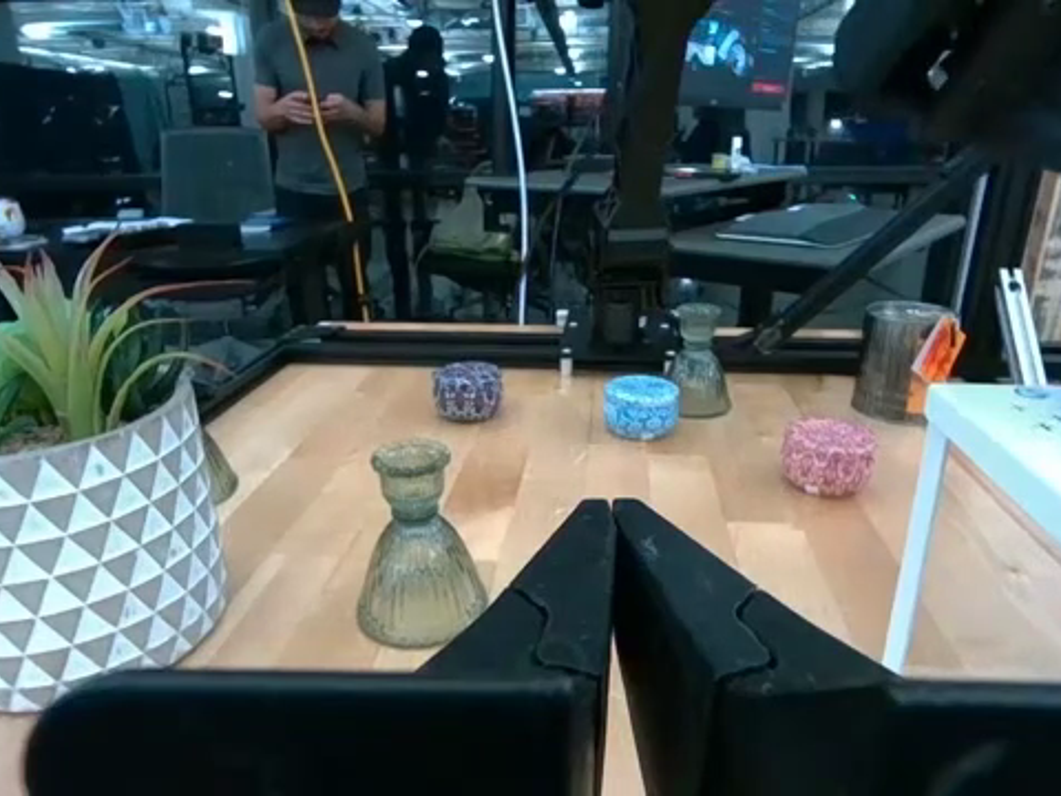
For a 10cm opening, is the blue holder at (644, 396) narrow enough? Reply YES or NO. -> YES
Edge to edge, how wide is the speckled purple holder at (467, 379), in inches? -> 2.3in
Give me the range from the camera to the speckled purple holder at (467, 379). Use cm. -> About 63.0cm from the camera.
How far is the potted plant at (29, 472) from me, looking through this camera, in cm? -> Somewhere near 28.2cm.
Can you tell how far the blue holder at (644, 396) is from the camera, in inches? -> I'd say 23.2in.
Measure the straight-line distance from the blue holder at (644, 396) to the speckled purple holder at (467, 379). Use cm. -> Estimated: 15.6cm.
